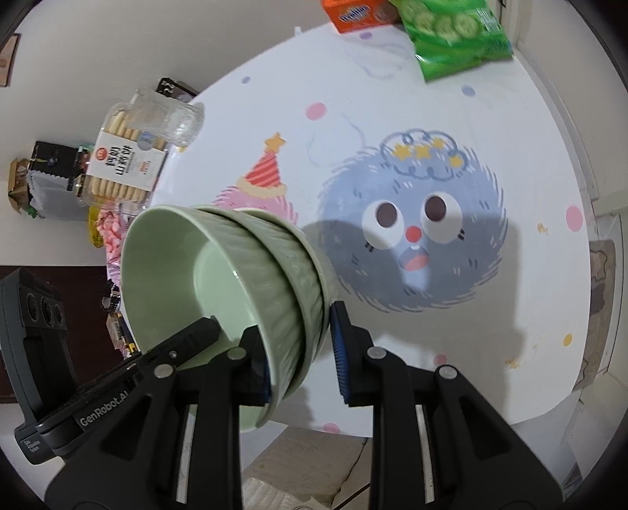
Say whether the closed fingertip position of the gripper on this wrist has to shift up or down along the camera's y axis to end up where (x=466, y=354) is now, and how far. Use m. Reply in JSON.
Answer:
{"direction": "down", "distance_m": 0.060}

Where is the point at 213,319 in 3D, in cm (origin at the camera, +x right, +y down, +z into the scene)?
(-6.2, 4.9, 15.2)

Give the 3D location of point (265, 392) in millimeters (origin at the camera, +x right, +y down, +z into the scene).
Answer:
(-12, 46, 66)

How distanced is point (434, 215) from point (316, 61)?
0.239m

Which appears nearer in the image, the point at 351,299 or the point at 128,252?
the point at 128,252

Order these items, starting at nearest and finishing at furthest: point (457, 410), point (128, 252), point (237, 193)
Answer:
point (457, 410)
point (128, 252)
point (237, 193)

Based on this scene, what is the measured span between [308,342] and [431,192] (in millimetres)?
166

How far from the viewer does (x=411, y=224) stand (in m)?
0.195

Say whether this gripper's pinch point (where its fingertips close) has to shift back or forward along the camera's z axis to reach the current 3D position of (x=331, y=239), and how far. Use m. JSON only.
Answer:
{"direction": "forward", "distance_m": 0.100}

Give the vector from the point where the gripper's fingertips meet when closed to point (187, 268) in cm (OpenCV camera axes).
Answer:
(-7.8, -2.3, 1.6)

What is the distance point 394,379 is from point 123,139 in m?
0.488

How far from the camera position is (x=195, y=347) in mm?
130

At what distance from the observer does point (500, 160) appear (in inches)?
6.02

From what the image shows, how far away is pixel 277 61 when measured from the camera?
0.272m

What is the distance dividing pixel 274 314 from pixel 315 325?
0.029m

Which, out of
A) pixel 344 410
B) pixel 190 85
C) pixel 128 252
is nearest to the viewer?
pixel 128 252

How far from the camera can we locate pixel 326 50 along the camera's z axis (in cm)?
23.6

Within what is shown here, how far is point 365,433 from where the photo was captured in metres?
0.202

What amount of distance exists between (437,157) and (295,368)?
0.658 feet

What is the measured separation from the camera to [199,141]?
13.29 inches

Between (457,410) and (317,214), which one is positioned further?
(317,214)

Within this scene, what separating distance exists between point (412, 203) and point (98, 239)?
5.208 feet

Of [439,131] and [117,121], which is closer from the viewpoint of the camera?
[439,131]

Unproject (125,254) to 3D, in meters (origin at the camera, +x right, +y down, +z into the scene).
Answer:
(-0.100, 0.004, 0.109)

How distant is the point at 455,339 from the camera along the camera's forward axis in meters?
0.171

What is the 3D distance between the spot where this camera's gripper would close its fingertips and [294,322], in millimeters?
37

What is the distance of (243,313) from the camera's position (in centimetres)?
14.4
